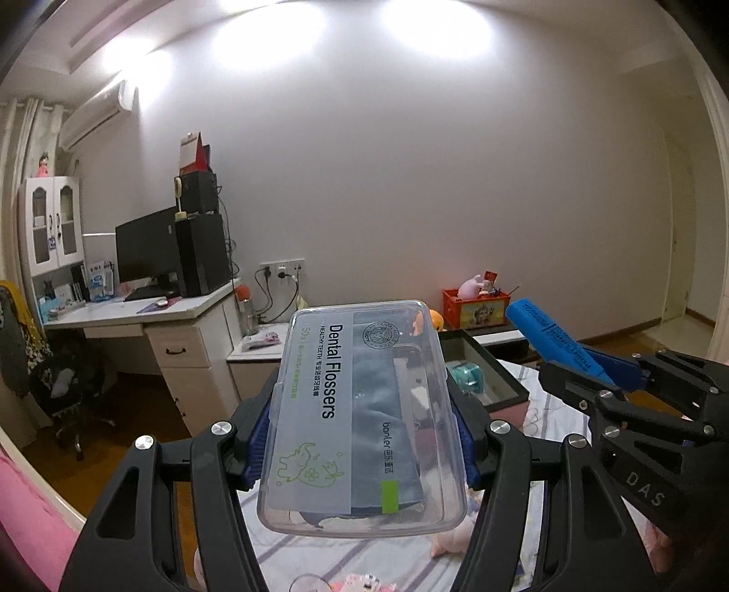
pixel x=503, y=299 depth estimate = 129.7 cm
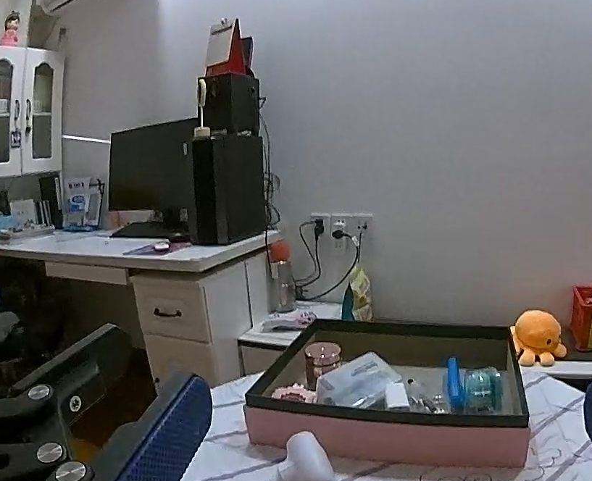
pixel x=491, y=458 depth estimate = 34.5 cm
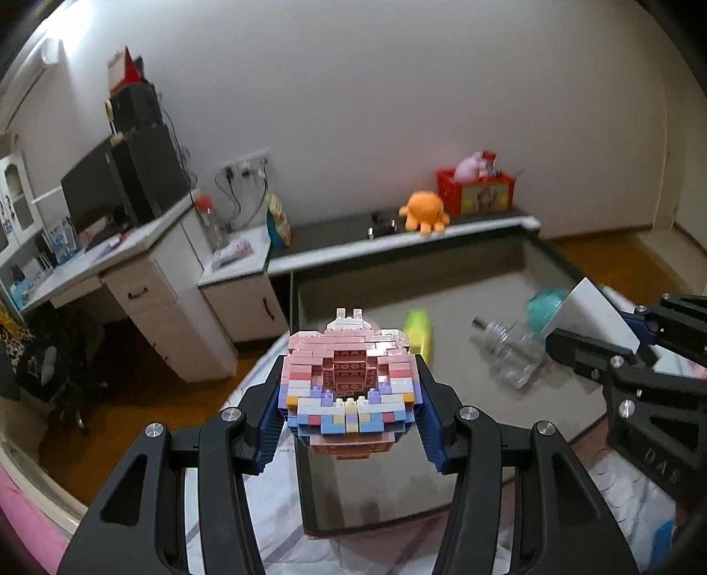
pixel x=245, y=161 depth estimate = 103.7 cm
